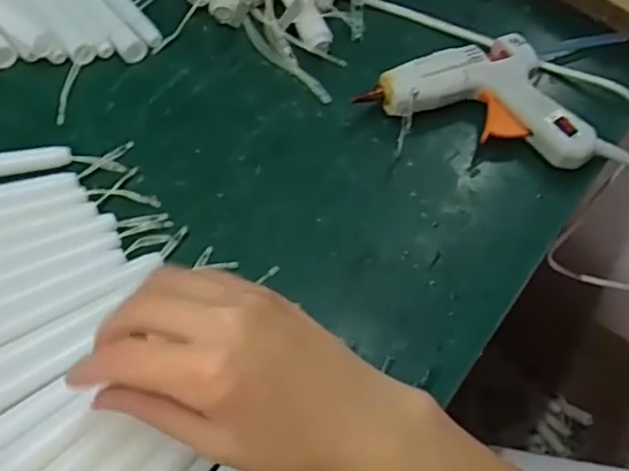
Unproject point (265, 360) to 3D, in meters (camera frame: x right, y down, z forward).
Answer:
(-0.018, 0.046, 0.243)

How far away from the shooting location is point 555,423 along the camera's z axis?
3.410 ft

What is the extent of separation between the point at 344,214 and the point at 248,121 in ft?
0.298

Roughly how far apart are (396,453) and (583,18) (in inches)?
14.80

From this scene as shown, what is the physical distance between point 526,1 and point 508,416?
72.3 cm

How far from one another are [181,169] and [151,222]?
4.3 centimetres

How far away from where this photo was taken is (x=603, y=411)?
98.6cm

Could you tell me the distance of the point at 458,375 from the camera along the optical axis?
0.341 m

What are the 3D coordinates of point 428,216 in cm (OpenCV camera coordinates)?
(6.9, -1.2, 39.8)

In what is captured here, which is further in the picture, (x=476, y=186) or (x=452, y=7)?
(x=452, y=7)

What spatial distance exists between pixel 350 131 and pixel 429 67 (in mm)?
66

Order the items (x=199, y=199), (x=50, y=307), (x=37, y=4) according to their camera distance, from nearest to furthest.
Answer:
(x=50, y=307) < (x=199, y=199) < (x=37, y=4)

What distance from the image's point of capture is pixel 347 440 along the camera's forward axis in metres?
0.252

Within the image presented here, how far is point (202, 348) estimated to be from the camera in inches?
9.52

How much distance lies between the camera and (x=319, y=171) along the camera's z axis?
413 mm

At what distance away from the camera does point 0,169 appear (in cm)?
39.7

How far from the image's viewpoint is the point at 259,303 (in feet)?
0.849

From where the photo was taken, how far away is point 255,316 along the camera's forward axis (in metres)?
0.252

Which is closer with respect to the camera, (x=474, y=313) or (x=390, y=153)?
(x=474, y=313)

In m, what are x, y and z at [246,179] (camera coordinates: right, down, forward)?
(-0.042, -0.034, 0.405)

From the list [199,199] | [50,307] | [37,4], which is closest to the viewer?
[50,307]

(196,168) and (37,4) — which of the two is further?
(37,4)

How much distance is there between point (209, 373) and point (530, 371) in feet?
2.816
